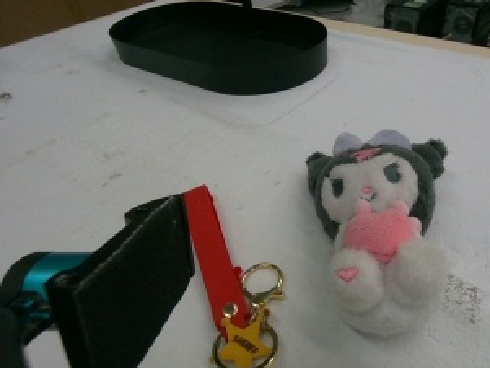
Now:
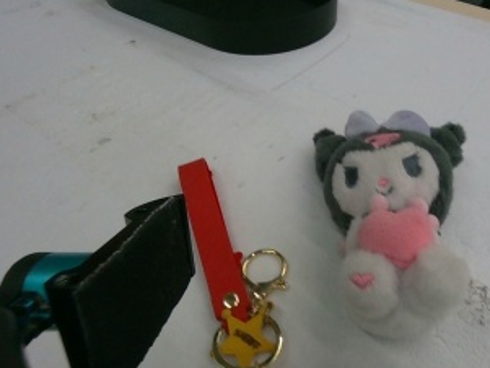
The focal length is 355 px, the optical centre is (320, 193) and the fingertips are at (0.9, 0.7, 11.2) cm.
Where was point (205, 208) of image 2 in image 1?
[207, 226]
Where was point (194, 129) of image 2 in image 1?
[197, 161]
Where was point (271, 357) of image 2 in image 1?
[267, 360]
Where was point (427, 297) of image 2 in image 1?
[408, 286]
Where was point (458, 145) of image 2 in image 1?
[439, 158]
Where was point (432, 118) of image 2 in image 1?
[416, 137]
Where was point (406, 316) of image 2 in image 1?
[392, 309]
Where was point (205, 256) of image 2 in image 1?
[206, 269]
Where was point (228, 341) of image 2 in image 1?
[227, 347]
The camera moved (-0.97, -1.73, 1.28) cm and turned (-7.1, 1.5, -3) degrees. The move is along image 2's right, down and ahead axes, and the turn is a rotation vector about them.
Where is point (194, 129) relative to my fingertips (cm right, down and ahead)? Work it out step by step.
Match in image 1: (197, 161)
Lens distortion: small
With the camera's turn undone = (197, 161) rotated by (7.1, -1.5, 3) degrees = (187, 109)
Disparity in y = 109 - 129 = -20 px
Pixels from centre = 109 - 193 = -84 px
Depth = (focal length * move down - pixels from centre * move ahead) / disparity = (355 * (-1.73) - (-84) * 1.28) / (-20) = (-614.15 - (-107.52)) / (-20) = -506.63 / (-20) = 25.3 cm
Right of the camera = (x - centre x) * depth / focal length = (194 - 320) * 25.3 / 355 = -9.0 cm
Down from the camera = (y - centre y) * depth / focal length = (129 - 193) * 25.3 / 355 = -4.6 cm
From the fingertips = (right, down, depth) - fingertips = (-9.0, -4.6, 25.3) - (0.9, 0.7, 11.2) = (-9.9, -5.3, 14.1) cm
Between the fingers? no
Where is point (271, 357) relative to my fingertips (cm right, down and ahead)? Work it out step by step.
Match in image 1: (267, 360)
Lens distortion: small
With the camera's turn undone = (267, 360) rotated by (7.1, -1.5, 3) degrees = (253, 307)
Disparity in y = 307 - 357 = -50 px
Pixels from centre = 307 - 193 = 114 px
Depth = (focal length * move down - pixels from centre * move ahead) / disparity = (355 * (-1.73) - 114 * 1.28) / (-50) = (-614.15 - 145.92) / (-50) = -760.07 / (-50) = 15.2 cm
Right of the camera = (x - centre x) * depth / focal length = (271 - 320) * 15.2 / 355 = -2.1 cm
Down from the camera = (y - centre y) * depth / focal length = (357 - 193) * 15.2 / 355 = 7.0 cm
From the fingertips = (right, down, depth) - fingertips = (-2.1, 7.0, 15.2) - (0.9, 0.7, 11.2) = (-3.0, 6.3, 4.0) cm
Between the fingers? no
